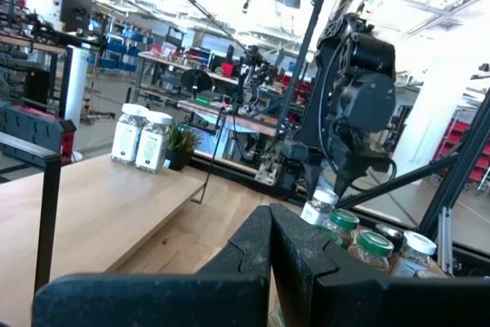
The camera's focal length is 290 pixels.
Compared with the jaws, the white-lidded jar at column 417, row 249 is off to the right.
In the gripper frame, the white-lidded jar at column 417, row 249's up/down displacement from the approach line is 0.20 m down.
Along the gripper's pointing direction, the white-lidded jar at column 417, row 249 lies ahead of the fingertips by 0.25 m.
